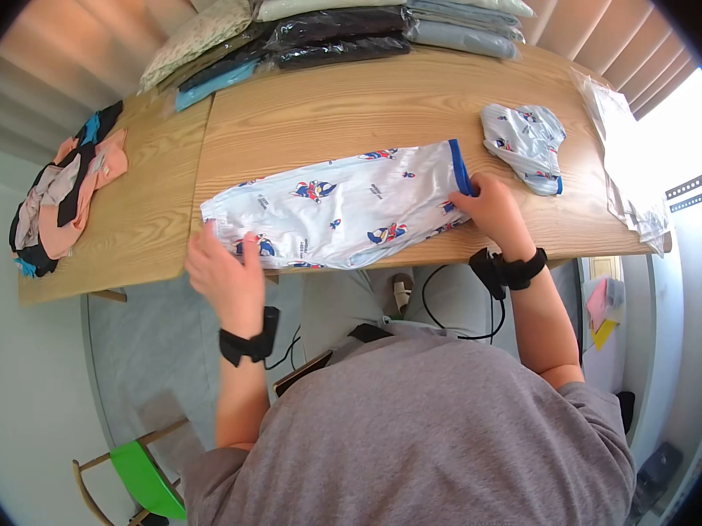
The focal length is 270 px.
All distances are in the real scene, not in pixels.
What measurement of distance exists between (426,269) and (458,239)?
266 millimetres

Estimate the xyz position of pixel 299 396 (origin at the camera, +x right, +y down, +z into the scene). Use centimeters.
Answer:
(-4.5, 11.7, 21.5)

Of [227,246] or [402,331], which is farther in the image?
[402,331]

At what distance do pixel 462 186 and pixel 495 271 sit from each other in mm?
122

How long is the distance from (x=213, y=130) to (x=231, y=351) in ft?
1.293

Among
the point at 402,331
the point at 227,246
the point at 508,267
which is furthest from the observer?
the point at 402,331

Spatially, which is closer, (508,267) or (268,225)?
(508,267)

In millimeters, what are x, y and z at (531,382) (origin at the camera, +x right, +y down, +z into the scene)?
(167, 107, 188)

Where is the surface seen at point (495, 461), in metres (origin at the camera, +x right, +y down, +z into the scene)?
(0.100, 0.132, 0.125)

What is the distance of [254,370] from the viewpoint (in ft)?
0.986

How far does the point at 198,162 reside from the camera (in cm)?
41.0

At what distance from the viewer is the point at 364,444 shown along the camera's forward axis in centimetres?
16.4

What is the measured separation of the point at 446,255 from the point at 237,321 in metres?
0.286

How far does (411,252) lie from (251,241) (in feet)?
0.691

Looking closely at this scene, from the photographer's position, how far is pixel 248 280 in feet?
0.989

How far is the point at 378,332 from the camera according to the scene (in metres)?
0.439

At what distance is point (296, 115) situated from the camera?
400mm

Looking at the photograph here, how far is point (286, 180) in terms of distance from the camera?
0.376 m

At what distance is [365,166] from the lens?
372 mm

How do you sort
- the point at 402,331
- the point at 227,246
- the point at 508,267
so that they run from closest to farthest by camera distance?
the point at 508,267
the point at 227,246
the point at 402,331

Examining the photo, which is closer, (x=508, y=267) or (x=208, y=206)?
(x=508, y=267)

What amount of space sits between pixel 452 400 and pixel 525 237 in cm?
20.2

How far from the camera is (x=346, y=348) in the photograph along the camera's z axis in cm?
46.1
